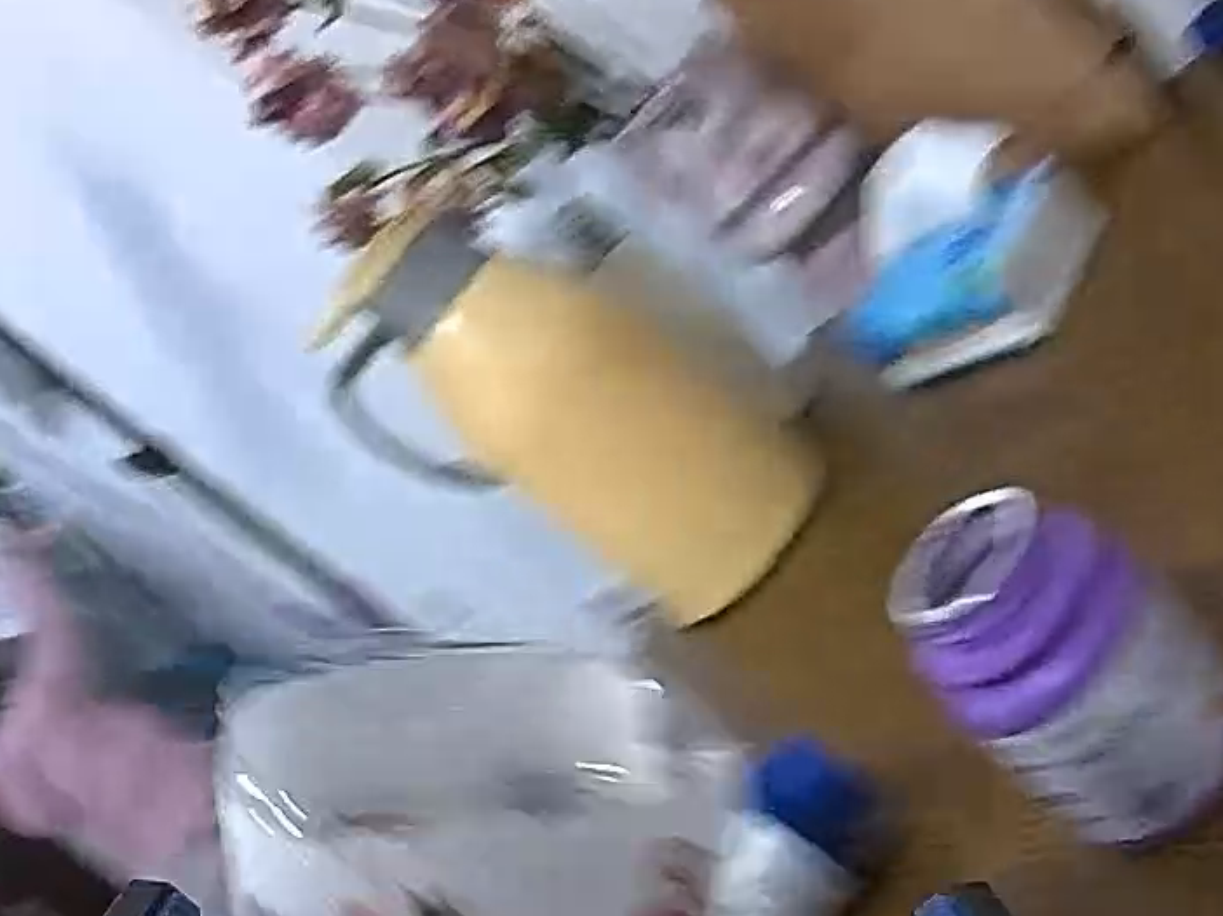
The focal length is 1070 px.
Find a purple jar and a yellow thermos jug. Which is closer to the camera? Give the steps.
Purple jar: at (1054, 646), depth ≈ 23.1 cm
Yellow thermos jug: at (570, 403), depth ≈ 61.3 cm
Depths: 23.1 < 61.3
Answer: purple jar
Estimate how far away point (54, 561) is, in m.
2.658
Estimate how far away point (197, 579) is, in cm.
255.9
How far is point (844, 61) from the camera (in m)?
0.646
